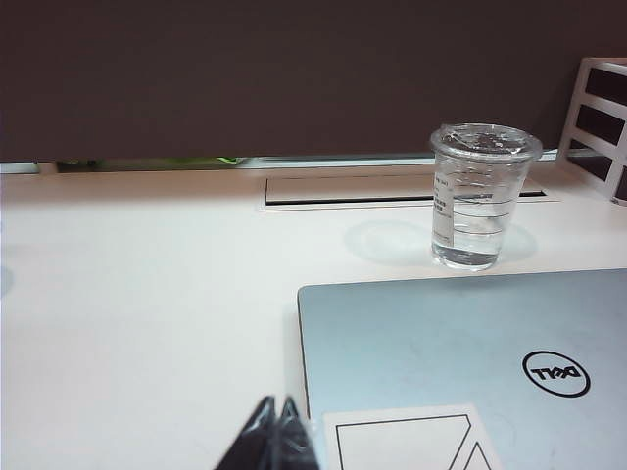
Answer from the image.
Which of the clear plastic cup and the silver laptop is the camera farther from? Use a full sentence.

In this photo, of the clear plastic cup and the silver laptop, the more distant one is the clear plastic cup.

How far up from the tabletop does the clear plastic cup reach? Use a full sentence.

In this pose, the height of the clear plastic cup is 12.4 centimeters.

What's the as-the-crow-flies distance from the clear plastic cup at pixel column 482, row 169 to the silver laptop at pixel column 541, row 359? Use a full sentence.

distance from the clear plastic cup at pixel column 482, row 169 to the silver laptop at pixel column 541, row 359 is roughly 15.8 centimeters

